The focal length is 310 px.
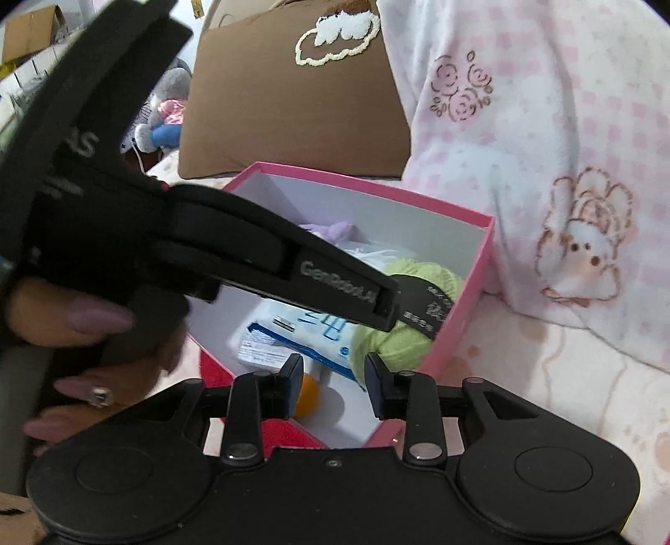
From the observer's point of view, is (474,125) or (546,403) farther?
(474,125)

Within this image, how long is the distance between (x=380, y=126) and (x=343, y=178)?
0.139m

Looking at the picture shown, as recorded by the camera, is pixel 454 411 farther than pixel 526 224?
No

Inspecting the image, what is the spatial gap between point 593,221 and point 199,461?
0.320 metres

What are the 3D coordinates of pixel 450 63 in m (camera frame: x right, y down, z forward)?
(0.116, -0.225, 0.232)

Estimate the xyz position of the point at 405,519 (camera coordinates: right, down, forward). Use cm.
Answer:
(1.2, 3.8, 4.1)

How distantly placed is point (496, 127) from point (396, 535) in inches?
12.30

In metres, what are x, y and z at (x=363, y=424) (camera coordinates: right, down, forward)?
(0.028, 0.122, 0.269)

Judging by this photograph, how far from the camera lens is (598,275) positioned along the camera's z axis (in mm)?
211

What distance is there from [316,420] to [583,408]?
26.3cm

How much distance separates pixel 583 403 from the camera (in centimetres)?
21.3

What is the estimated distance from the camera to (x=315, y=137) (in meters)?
0.437

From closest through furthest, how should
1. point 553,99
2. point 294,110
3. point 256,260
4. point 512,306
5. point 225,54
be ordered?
point 256,260
point 553,99
point 512,306
point 294,110
point 225,54

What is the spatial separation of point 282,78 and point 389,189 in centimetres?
32.1

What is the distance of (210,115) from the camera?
0.539 m

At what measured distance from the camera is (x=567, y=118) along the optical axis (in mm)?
192

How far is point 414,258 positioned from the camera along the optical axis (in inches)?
12.66

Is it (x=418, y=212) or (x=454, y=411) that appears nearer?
(x=454, y=411)

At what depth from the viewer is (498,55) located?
0.199 meters

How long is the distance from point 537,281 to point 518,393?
109mm

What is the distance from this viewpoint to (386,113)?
353mm

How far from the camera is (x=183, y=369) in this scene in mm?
345

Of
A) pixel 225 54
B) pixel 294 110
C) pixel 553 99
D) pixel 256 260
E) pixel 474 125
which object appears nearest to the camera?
pixel 256 260
